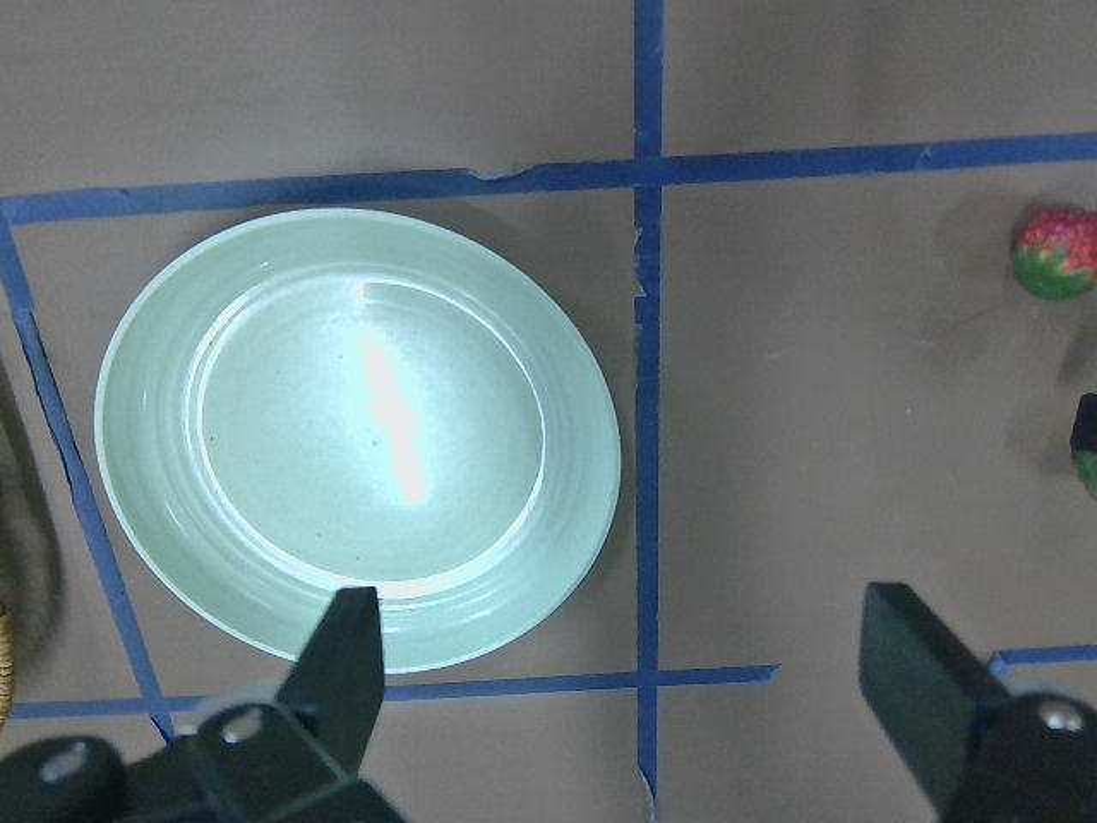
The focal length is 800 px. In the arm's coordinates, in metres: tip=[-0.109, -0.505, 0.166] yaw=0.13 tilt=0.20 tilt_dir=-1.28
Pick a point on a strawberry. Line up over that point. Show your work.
Strawberry: pixel (1056, 244)
Spot straight below the gripper: (587, 361)
Offset right in the image ≈ 0.163 m
Offset up in the image ≈ 0.038 m
Image right, in the arm's axes = (cos(yaw), sin(yaw)) = (cos(0.13), sin(0.13)) = (0.992, 0.130)
Image up, in the arm's axes = (-sin(yaw), cos(yaw)) = (-0.130, 0.992)
Move = offset right * image right + offset up * image up = 0.163 * (0.992, 0.130) + 0.038 * (-0.130, 0.992) = (0.157, 0.059) m
Target = tip + move = (-0.109, -0.505) + (0.157, 0.059) = (0.048, -0.446) m
Distance to move = sqrt(0.157^2 + 0.059^2) = 0.168 m
Lined up already (within 0.02 m)? 0.168 >= 0.02, so no
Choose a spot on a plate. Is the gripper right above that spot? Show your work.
Plate: pixel (345, 398)
Spot straight below the gripper: (587, 361)
Offset right in the image ≈ -0.094 m
Offset up in the image ≈ -0.019 m
Image right, in the arm's axes = (cos(yaw), sin(yaw)) = (cos(0.13), sin(0.13)) = (0.992, 0.130)
Image up, in the arm's axes = (-sin(yaw), cos(yaw)) = (-0.130, 0.992)
Move = offset right * image right + offset up * image up = -0.094 * (0.992, 0.130) + (-0.019) * (-0.130, 0.992) = (-0.091, -0.031) m
Target = tip + move = (-0.109, -0.505) + (-0.091, -0.031) = (-0.200, -0.536) m
Distance to move = sqrt((-0.091)^2 + (-0.031)^2) = 0.096 m
Lined up (within 0.02 m)? 0.096 >= 0.02, so no
